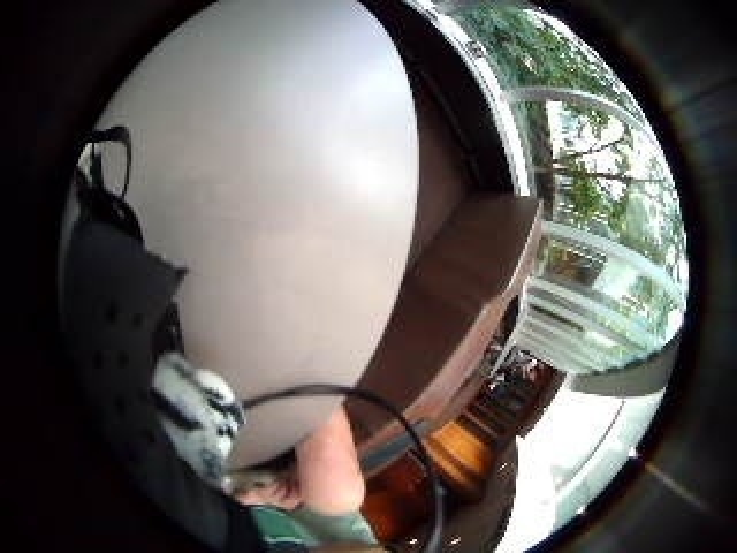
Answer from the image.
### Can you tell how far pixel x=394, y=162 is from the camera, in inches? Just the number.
5.6

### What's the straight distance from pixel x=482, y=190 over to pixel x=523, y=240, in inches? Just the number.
22.2

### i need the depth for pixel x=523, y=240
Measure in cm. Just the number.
54.5

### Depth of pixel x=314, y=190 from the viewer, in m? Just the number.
0.113

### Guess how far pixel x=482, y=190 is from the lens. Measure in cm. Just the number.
94.1

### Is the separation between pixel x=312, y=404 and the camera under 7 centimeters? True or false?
False.

